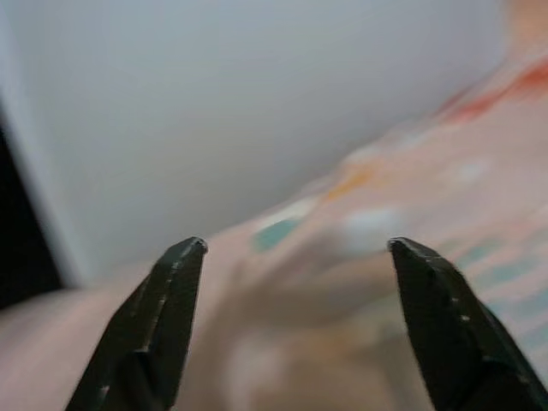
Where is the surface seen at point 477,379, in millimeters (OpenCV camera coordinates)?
(40, 35, 70)

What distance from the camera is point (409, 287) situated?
0.098 meters

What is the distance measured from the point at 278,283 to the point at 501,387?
0.255 ft

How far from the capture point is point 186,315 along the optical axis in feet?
0.300

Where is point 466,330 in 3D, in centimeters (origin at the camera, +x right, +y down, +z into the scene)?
(3.9, 2.6, 7.2)

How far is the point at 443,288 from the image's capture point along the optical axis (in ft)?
0.266

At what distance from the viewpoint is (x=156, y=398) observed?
0.074 m

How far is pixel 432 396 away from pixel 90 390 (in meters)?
0.078

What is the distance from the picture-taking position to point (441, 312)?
0.081 meters

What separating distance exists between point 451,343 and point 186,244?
0.238ft

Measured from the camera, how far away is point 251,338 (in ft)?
0.432

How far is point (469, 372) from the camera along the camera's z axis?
70mm

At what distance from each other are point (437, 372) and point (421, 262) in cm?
2.6

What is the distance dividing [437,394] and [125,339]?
0.073 m

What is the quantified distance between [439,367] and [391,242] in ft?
0.132

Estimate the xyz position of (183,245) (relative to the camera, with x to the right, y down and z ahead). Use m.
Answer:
(-0.027, 0.012, 0.103)

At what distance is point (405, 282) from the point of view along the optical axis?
0.101m

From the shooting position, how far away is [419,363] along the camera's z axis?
0.091 meters
